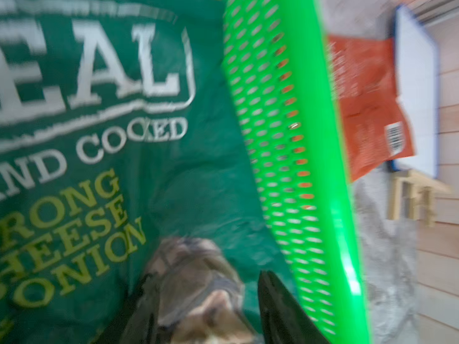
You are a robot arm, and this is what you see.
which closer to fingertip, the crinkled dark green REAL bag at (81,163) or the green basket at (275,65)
the crinkled dark green REAL bag
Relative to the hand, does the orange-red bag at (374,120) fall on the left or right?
right
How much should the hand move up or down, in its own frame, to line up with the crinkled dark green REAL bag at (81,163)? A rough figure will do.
up 42 mm
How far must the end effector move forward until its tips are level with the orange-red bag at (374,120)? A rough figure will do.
~235 mm
